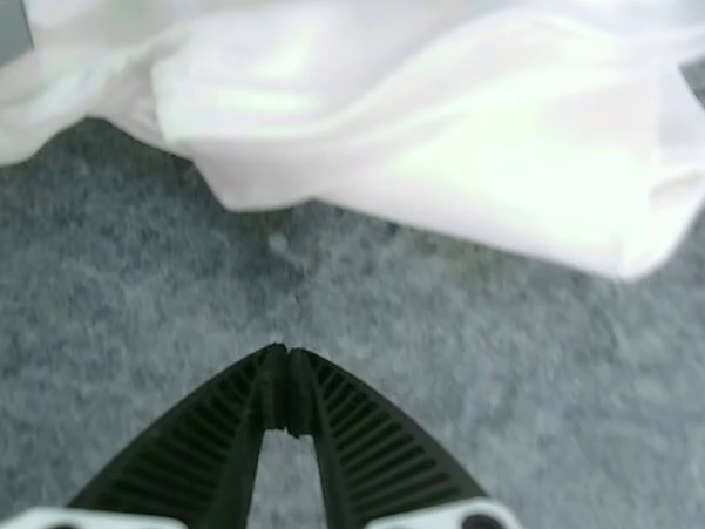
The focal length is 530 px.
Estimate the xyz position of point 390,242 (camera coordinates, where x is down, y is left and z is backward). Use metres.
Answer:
(-0.006, -0.011, -0.152)

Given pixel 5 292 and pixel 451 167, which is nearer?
pixel 451 167

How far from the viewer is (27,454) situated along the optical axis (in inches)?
6.38

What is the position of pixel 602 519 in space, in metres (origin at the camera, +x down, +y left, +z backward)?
(0.073, -0.071, -0.156)

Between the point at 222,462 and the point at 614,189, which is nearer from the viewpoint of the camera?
the point at 222,462

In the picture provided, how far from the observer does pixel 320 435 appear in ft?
0.327

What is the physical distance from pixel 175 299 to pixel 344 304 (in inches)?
1.95

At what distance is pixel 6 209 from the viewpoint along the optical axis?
0.511 feet

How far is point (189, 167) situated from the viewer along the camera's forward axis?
0.152m

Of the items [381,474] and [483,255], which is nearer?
[381,474]

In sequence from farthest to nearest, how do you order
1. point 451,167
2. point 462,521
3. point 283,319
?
1. point 283,319
2. point 451,167
3. point 462,521

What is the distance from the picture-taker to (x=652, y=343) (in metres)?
0.151

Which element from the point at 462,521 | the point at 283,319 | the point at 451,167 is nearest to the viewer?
the point at 462,521

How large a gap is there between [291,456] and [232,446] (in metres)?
0.070

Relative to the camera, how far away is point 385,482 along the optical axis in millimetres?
86

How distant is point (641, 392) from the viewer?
0.500ft

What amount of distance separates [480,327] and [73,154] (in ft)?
0.419

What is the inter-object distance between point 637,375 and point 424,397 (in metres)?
0.059

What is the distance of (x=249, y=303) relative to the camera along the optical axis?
15.5 centimetres

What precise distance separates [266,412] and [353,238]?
0.058 metres

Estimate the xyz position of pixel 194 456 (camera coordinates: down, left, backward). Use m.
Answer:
(0.032, 0.027, -0.090)

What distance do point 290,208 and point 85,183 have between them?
6.1 cm

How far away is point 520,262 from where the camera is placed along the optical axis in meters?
0.152
